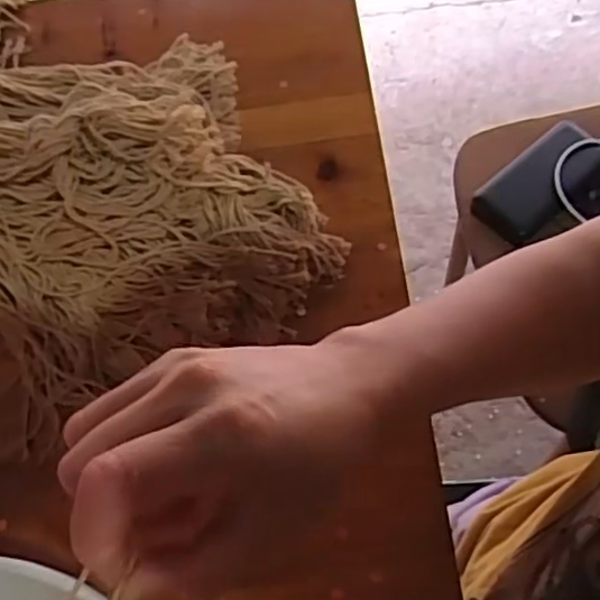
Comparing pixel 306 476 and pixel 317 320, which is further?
pixel 317 320

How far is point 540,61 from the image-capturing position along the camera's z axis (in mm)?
1429

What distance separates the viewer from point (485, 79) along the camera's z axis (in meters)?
1.401

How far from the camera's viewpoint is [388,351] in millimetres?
305

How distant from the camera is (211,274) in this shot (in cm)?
40.9

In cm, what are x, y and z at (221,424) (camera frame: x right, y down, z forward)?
(-2.5, 3.9, 23.3)

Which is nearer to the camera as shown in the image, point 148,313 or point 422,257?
point 148,313

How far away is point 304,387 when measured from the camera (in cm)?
26.7

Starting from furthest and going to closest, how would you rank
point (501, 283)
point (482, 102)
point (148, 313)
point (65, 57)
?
point (482, 102)
point (65, 57)
point (148, 313)
point (501, 283)

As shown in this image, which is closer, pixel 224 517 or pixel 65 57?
pixel 224 517

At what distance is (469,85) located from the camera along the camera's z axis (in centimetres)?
139.7

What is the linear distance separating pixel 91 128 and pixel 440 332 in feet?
0.700

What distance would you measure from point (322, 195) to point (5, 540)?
266 mm

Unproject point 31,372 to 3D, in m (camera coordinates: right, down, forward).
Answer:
(-0.147, 0.040, 0.411)

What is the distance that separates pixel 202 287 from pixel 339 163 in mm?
137

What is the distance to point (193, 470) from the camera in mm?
229

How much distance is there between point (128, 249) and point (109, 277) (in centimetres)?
1.9

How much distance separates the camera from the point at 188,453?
0.228 meters

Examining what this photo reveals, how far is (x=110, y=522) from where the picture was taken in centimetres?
22.0

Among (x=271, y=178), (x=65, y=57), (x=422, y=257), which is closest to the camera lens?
(x=271, y=178)

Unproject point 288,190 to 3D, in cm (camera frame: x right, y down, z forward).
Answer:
(-0.7, -6.4, 43.9)

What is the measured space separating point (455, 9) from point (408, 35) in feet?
0.383

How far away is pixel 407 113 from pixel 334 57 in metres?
0.883
